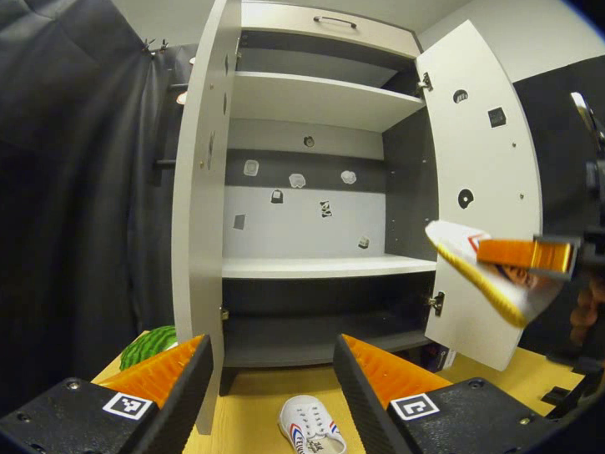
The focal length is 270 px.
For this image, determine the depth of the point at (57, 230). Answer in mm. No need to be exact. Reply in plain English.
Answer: The z-distance from the camera to the point at (57, 230) is 483 millimeters.
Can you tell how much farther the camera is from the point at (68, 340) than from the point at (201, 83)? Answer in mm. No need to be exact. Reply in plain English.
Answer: The extra depth of the point at (68, 340) over the point at (201, 83) is 280 millimeters.
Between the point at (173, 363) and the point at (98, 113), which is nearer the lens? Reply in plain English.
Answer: Of the point at (98, 113) and the point at (173, 363), nearest the camera position is the point at (173, 363).
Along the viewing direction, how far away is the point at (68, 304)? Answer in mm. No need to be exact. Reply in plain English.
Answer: The point at (68, 304) lies at roughly 511 millimeters from the camera.
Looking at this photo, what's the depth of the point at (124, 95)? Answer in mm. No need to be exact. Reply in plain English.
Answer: Seen from the camera, the point at (124, 95) lies at a depth of 712 millimeters.
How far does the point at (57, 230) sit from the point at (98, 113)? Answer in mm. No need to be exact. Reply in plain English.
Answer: Measured in 3D, the distance from the point at (98, 113) to the point at (57, 230) is 438 millimeters.
